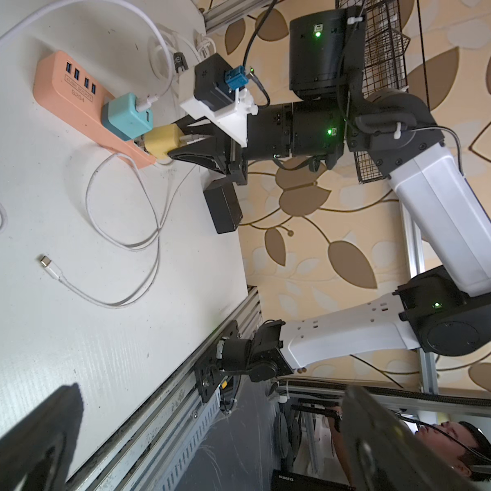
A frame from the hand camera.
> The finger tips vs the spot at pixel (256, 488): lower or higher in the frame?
Higher
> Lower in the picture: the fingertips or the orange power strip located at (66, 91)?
The fingertips
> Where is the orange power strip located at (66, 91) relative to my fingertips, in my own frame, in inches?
Left: 5.8 inches; up: 3.7 inches; forward: 10.0 inches
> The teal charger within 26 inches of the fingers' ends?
Yes
